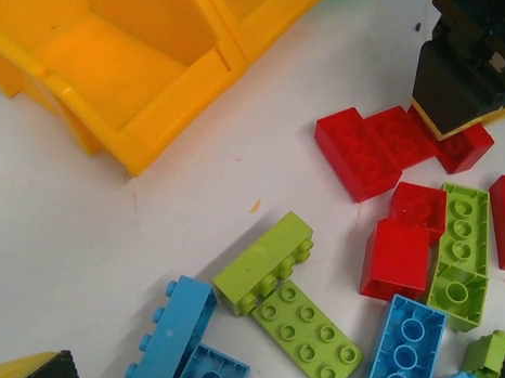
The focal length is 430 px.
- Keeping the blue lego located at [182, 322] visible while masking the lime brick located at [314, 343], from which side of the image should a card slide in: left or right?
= right
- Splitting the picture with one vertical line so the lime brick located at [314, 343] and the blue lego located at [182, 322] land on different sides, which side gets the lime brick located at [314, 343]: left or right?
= right
